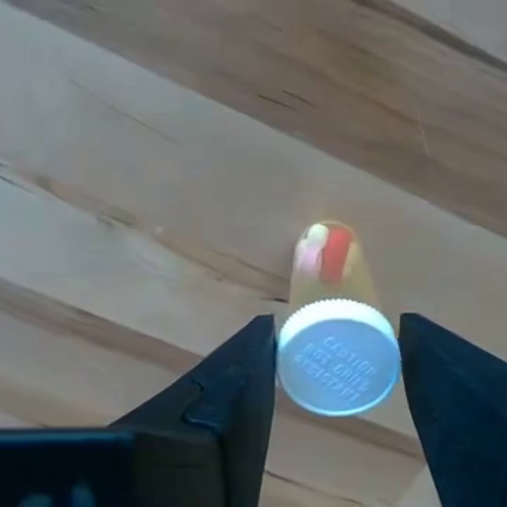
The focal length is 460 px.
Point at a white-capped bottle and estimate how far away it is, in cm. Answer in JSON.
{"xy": [335, 338], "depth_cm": 8.7}
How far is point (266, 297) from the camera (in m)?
0.161
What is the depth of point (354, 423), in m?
0.185
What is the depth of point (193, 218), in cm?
14.9
